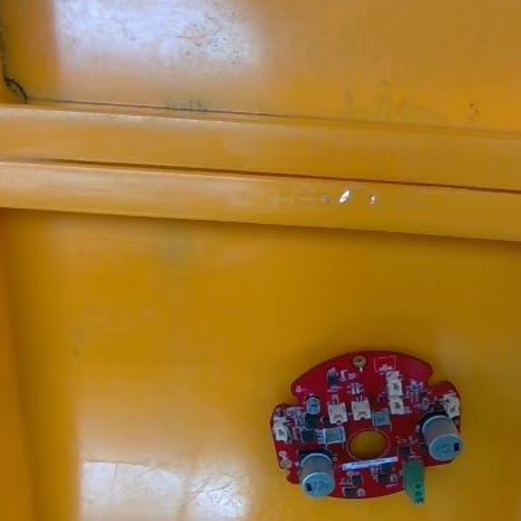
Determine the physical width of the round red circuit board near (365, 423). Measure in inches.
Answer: About 3.5 in across.
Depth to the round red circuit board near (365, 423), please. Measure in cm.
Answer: Roughly 24.9 cm.
